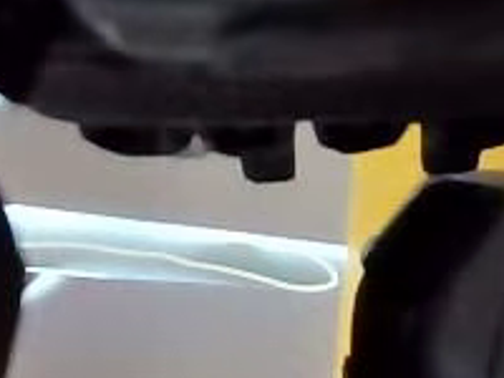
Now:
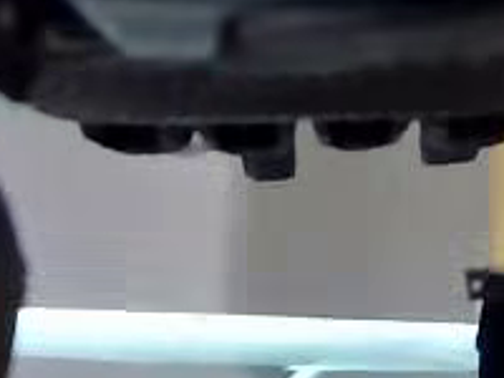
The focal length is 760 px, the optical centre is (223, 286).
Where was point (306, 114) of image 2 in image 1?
on the gripper
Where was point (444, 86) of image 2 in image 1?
on the gripper
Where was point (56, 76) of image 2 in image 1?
on the gripper
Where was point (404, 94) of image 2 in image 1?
on the gripper
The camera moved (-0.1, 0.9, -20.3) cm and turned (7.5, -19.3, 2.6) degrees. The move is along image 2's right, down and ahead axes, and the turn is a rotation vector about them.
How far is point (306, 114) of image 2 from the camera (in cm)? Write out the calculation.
Match in image 1: it moves with the camera, so can't triangulate
Depth ≈ 7.8 cm
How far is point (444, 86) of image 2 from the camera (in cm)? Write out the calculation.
Match in image 1: it moves with the camera, so can't triangulate
Depth ≈ 7.3 cm
